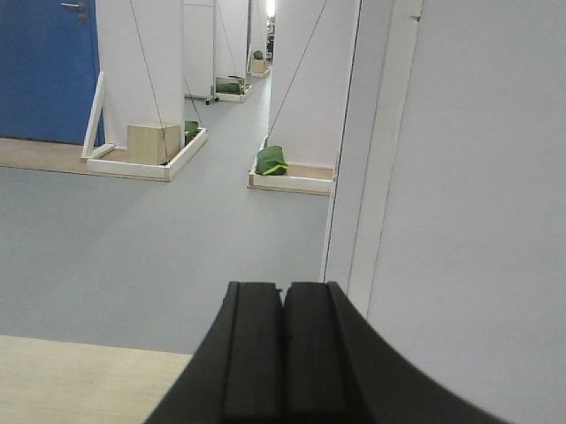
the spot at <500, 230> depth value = 541 millimetres
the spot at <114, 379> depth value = 1256 millimetres
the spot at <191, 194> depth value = 2596 millimetres
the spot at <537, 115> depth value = 492 millimetres
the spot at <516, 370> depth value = 608 millimetres
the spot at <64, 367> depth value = 1287 millimetres
